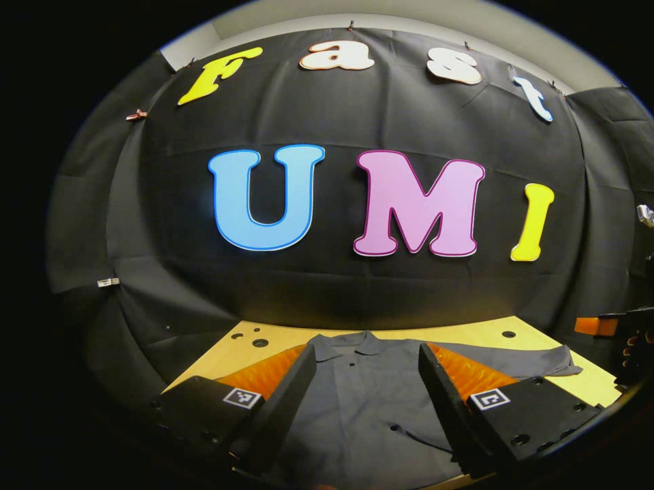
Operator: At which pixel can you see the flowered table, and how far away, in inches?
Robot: I don't see the flowered table anywhere in the frame.
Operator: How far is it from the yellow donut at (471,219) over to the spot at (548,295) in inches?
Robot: I can't spot any yellow donut.
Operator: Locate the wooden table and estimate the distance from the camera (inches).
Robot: (478,335), 20.2 inches
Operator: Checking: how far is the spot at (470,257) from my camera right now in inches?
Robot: 20.3 inches.
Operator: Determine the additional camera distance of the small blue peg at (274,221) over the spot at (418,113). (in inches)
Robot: I can't find the small blue peg in this picture.
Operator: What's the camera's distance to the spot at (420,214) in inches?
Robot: 19.8 inches.
